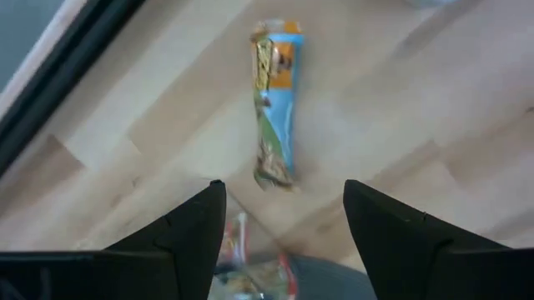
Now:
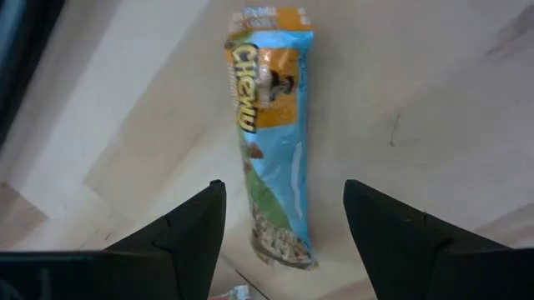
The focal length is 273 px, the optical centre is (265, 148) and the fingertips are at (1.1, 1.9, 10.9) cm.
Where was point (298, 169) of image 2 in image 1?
[289, 120]
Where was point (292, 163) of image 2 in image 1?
[286, 115]
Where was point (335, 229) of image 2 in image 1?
[310, 165]
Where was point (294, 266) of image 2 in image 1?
[283, 186]
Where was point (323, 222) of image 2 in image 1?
[302, 159]
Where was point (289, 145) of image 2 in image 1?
[286, 101]
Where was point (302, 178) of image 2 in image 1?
[291, 127]
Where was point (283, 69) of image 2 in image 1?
[286, 53]
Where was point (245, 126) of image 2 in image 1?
[261, 87]
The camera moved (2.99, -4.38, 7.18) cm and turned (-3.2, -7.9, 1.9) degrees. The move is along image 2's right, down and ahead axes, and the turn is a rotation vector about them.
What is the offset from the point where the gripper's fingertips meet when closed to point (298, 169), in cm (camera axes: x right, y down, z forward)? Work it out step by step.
Match in image 1: (289, 120)
Lens distortion: small
Corrected for the turn = (289, 120) rotated by (3.2, 7.9, -1.9) degrees = (327, 102)
Parallax in y = 102 - 169 = -67 px
Pixels from centre = 102 - 148 = -46 px
Depth = (focal length * move down - pixels from centre * move ahead) / parallax = (273 * (-4.38) - (-46) * 7.18) / (-67) = (-1195.74 - (-330.28)) / (-67) = -865.46 / (-67) = 12.9 cm
Right of the camera = (x - centre x) * depth / focal length = (298 - 265) * 12.9 / 273 = 1.6 cm
Down from the camera = (y - centre y) * depth / focal length = (169 - 148) * 12.9 / 273 = 1.0 cm
Offset = (right, down, depth) - fingertips = (1.6, 1.0, 12.9) - (1.1, 1.9, 10.9) = (0.5, -0.9, 2.0) cm
Would the fingertips close on that exact spot? no
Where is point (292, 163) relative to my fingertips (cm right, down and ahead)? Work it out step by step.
Match in image 1: (286, 115)
Lens distortion: small
Corrected for the turn = (286, 115) rotated by (3.2, 7.9, -1.9) degrees = (323, 97)
Parallax in y = 97 - 163 = -66 px
Pixels from centre = 97 - 148 = -51 px
Depth = (focal length * move down - pixels from centre * move ahead) / parallax = (273 * (-4.38) - (-51) * 7.18) / (-66) = (-1195.74 - (-366.18)) / (-66) = -829.56 / (-66) = 12.6 cm
Right of the camera = (x - centre x) * depth / focal length = (292 - 265) * 12.6 / 273 = 1.2 cm
Down from the camera = (y - centre y) * depth / focal length = (163 - 148) * 12.6 / 273 = 0.7 cm
Offset = (right, down, depth) - fingertips = (1.2, 0.7, 12.6) - (1.1, 1.9, 10.9) = (0.1, -1.2, 1.7) cm
Would the fingertips close on that exact spot? no
